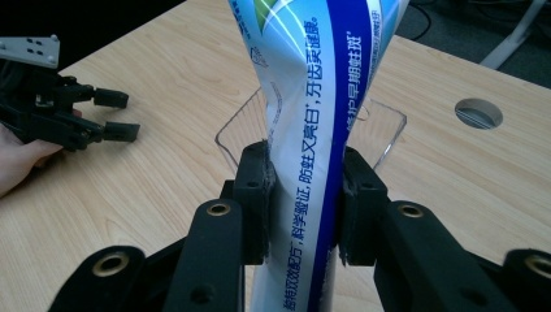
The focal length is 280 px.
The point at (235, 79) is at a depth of 16 inches.
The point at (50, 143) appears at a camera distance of 12 inches.
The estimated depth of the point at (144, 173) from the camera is 13 inches.
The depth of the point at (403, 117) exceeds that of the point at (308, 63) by 5 inches.
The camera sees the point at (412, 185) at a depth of 11 inches.
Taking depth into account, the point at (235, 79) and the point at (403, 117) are 11 inches apart.
